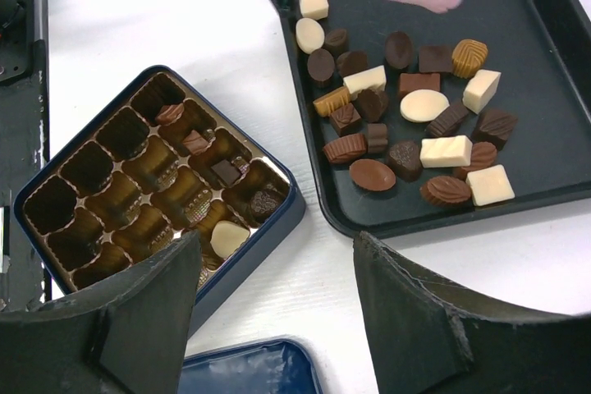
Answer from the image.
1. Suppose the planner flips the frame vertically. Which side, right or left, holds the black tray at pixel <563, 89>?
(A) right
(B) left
A
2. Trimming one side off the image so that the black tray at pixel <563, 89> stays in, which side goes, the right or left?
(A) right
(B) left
B
